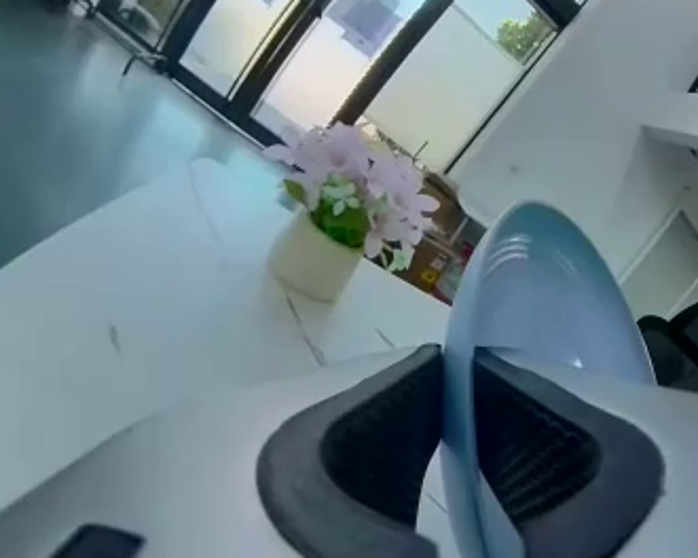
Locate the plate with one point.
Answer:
[538, 286]

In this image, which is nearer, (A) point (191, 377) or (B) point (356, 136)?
(A) point (191, 377)

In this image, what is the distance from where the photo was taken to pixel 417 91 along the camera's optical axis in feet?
7.164

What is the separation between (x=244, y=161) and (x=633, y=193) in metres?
3.383

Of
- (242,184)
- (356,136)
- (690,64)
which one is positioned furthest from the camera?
(690,64)

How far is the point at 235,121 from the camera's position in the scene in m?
2.431

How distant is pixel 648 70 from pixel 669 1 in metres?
0.760

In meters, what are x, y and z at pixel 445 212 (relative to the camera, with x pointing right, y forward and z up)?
(0.654, 2.111, 0.449)

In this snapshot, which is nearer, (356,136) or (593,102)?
(356,136)

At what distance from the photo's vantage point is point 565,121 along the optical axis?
1903mm

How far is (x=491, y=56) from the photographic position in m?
1.945

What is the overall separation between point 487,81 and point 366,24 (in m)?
1.087

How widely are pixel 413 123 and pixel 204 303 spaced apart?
2.458 meters

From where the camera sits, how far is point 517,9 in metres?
1.700

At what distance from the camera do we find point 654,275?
101.72 inches

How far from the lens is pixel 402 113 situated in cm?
228.9

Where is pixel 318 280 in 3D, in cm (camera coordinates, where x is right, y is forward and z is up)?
(-3.5, 37.9, -0.1)

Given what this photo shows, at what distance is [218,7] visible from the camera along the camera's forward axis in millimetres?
1967
